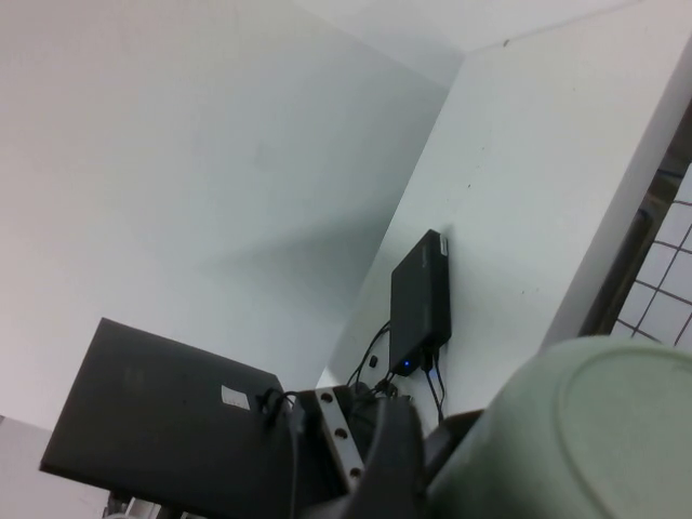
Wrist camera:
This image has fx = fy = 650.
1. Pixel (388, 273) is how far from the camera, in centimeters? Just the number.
114.6
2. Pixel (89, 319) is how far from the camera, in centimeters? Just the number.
124.0
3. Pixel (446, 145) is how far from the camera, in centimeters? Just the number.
108.9
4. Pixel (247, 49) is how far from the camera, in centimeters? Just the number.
116.3
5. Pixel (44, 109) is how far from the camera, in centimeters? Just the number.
110.7
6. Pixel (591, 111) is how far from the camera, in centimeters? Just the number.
72.1
